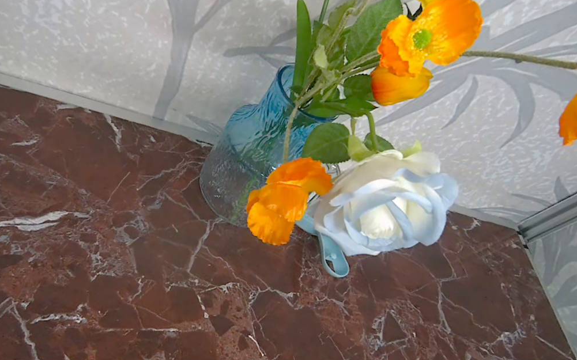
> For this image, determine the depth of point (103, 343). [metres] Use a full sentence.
Point (103, 343) appears at a camera distance of 0.371 m.
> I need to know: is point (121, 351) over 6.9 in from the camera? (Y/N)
Y
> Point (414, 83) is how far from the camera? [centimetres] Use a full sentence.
The estimated depth of point (414, 83) from the camera is 34.6 cm.
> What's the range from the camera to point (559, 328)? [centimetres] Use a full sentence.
The depth of point (559, 328) is 81.2 cm.
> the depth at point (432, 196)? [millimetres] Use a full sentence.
The range from the camera to point (432, 196) is 255 mm.
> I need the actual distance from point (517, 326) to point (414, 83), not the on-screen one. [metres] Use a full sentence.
As the crow flies, point (517, 326) to point (414, 83) is 0.575 m.
